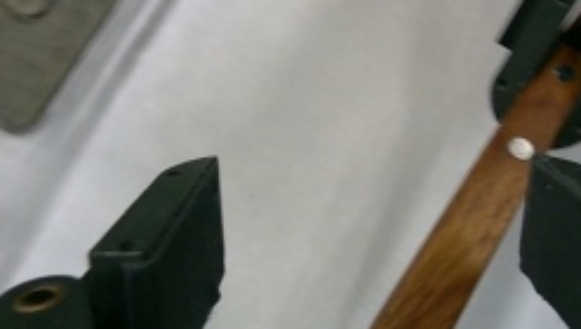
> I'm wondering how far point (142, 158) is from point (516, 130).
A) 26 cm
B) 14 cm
B) 14 cm
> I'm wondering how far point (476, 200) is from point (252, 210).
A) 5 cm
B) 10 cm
B) 10 cm
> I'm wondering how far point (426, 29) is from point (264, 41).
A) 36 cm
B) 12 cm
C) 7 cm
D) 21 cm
C) 7 cm
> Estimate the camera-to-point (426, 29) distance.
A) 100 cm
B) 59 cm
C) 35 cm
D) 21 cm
D) 21 cm
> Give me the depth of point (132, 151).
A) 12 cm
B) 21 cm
B) 21 cm
